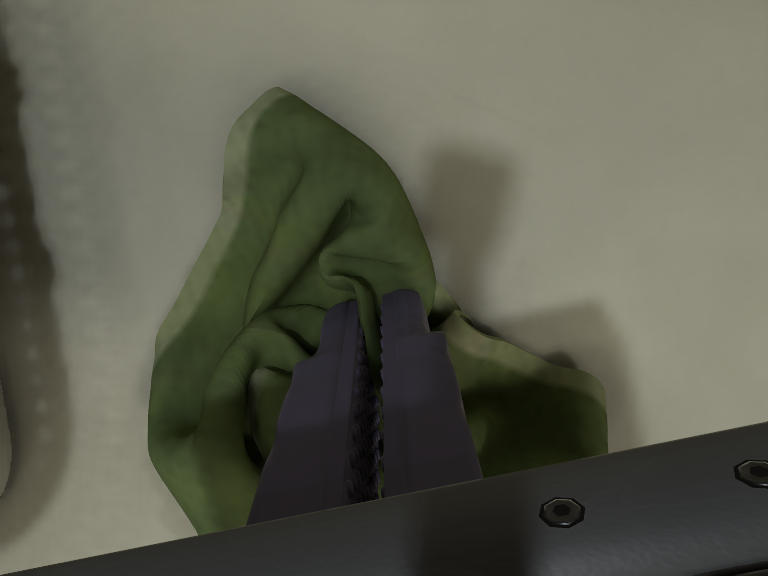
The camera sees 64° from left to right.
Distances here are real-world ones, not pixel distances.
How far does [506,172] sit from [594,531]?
14.0 centimetres

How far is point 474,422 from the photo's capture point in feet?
0.563

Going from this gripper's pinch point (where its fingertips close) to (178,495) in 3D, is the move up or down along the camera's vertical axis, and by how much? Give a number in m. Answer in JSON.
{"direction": "down", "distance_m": 0.044}

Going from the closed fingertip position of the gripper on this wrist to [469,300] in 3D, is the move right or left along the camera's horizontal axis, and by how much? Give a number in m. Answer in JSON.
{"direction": "right", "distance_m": 0.028}

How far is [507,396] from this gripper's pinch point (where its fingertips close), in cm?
4.3

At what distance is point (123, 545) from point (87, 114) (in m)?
0.141

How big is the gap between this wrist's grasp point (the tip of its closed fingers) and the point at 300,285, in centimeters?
2.9

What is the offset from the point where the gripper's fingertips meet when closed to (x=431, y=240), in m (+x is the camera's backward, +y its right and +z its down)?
(-0.004, 0.016, -0.028)

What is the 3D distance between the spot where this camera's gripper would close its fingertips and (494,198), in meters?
0.054

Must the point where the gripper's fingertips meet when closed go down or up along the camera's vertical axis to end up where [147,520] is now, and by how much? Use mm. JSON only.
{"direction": "down", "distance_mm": 63}

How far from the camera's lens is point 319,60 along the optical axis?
0.190 metres

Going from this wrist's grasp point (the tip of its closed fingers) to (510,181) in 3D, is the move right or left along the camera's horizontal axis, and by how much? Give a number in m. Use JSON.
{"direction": "right", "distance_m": 0.040}

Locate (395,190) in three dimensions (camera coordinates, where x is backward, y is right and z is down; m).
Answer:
(-0.168, 0.003, -0.027)

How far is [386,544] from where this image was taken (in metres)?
0.067

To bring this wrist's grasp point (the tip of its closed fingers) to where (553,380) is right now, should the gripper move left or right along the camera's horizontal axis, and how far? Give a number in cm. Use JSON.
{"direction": "right", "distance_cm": 5.2}

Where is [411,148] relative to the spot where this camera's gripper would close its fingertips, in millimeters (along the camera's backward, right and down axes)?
(-3, 10, -56)

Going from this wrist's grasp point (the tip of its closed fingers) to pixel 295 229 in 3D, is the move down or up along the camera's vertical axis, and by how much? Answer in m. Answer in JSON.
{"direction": "up", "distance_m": 0.029}

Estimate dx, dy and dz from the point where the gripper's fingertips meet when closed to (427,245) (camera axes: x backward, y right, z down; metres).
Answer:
(-0.004, 0.015, -0.027)

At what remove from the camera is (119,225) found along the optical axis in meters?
0.197

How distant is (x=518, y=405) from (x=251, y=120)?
0.114m
